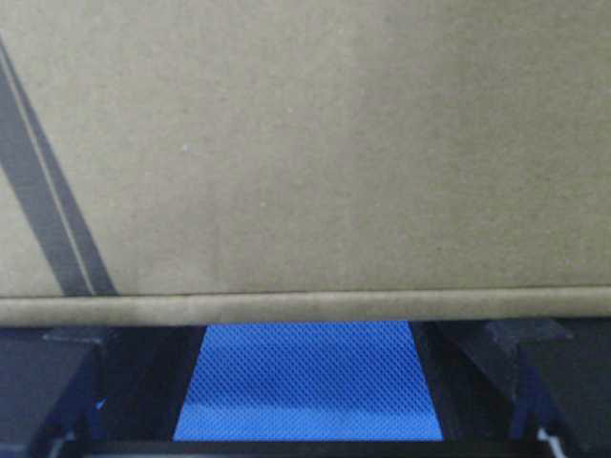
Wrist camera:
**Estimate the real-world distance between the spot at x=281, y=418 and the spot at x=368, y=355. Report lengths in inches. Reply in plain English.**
A straight line from the spot at x=281, y=418 to the spot at x=368, y=355 would be 1.3 in long.

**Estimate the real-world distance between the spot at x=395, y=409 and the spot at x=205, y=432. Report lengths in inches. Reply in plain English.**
A straight line from the spot at x=395, y=409 to the spot at x=205, y=432 would be 2.3 in long.

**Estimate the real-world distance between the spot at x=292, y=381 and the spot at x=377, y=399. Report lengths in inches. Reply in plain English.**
A straight line from the spot at x=292, y=381 to the spot at x=377, y=399 would be 1.1 in long.

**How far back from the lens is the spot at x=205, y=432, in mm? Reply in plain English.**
From the lens, the spot at x=205, y=432 is about 193 mm away.

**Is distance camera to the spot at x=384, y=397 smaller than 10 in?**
Yes.

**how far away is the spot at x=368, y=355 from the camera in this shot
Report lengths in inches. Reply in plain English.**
The distance from the camera to the spot at x=368, y=355 is 7.3 in.

